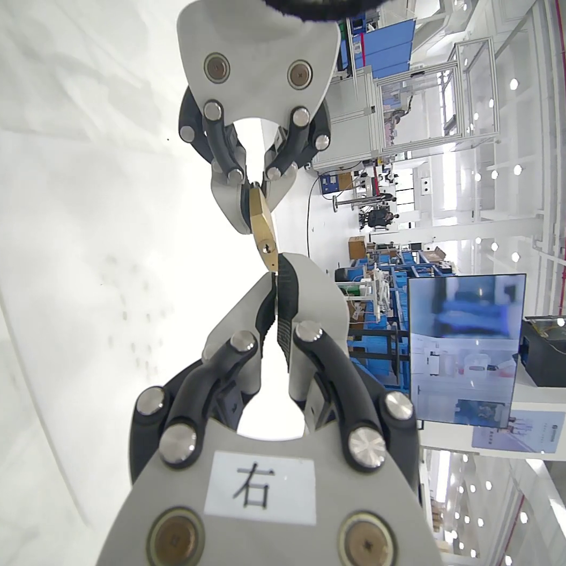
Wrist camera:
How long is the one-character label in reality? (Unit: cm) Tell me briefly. I'd guess 2.4 cm.
